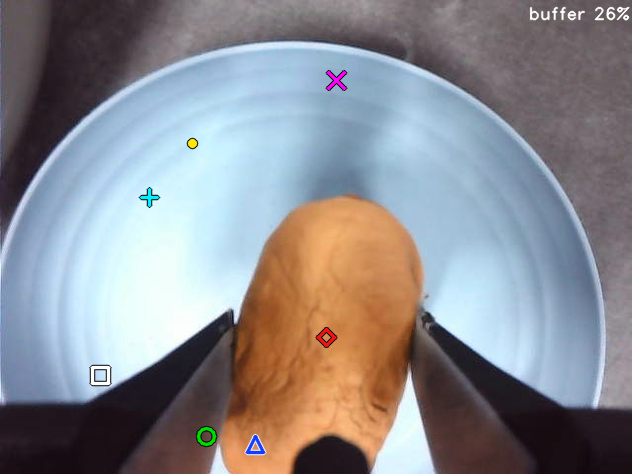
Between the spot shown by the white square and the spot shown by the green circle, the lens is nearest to the spot shown by the green circle.
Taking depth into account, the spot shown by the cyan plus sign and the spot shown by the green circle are 9.1cm apart.
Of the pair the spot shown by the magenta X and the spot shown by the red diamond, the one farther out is the spot shown by the magenta X.
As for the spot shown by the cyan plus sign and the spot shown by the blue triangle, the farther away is the spot shown by the cyan plus sign.
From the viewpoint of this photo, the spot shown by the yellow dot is 15.3cm away.
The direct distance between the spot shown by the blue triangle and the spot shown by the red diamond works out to 3.0cm.
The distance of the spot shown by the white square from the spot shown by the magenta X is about 14.1cm.
